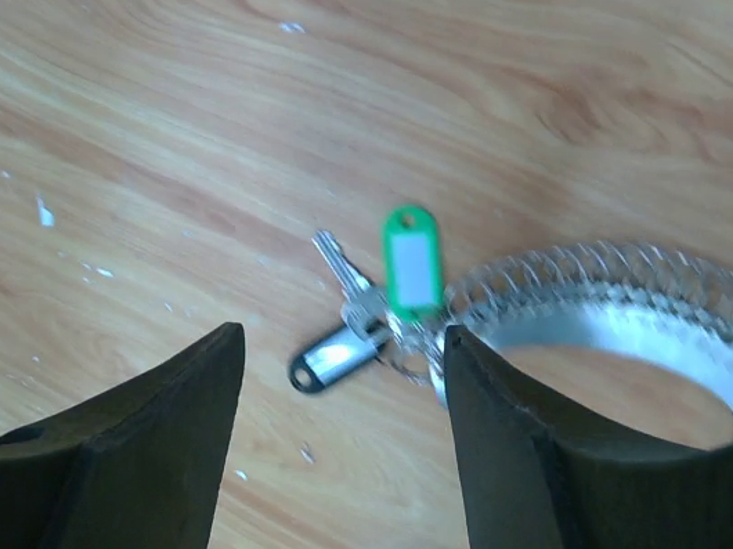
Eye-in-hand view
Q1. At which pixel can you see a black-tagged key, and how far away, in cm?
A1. x=328, y=361, 23.9 cm

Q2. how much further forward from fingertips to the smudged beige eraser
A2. I don't see any smudged beige eraser in this image.

